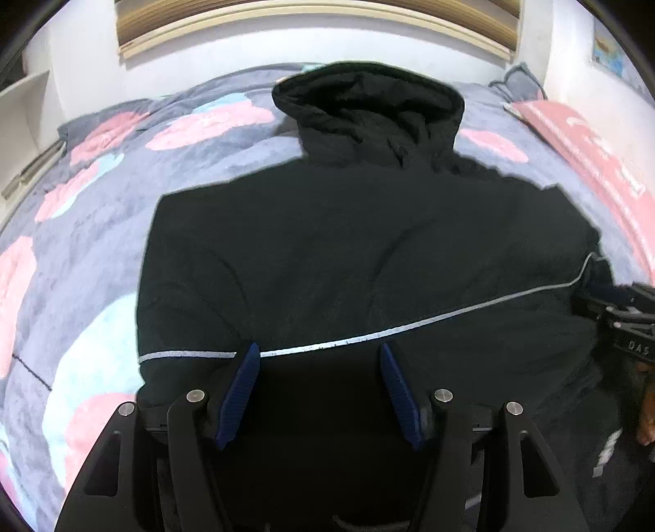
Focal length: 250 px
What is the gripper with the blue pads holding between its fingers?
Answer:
It isn't gripping anything.
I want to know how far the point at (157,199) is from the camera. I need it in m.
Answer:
0.24 metres
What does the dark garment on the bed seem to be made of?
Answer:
It seems to be made of a soft woven fabric.
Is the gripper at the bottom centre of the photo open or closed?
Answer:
It is open.
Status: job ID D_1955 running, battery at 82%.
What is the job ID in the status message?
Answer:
D_1955
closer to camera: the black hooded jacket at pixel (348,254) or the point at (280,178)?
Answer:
The black hooded jacket at pixel (348,254)
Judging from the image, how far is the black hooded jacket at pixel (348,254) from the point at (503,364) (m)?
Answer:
0.12 metres
